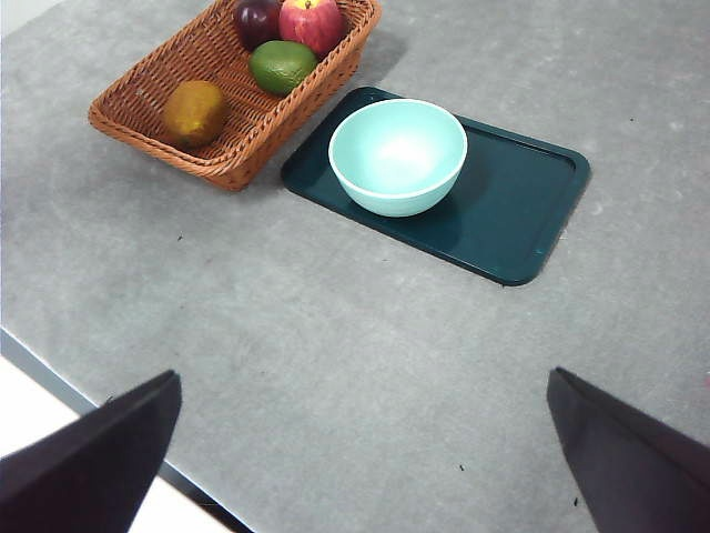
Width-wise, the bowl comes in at 12.0 cm.
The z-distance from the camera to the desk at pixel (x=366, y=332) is 40.3 cm.
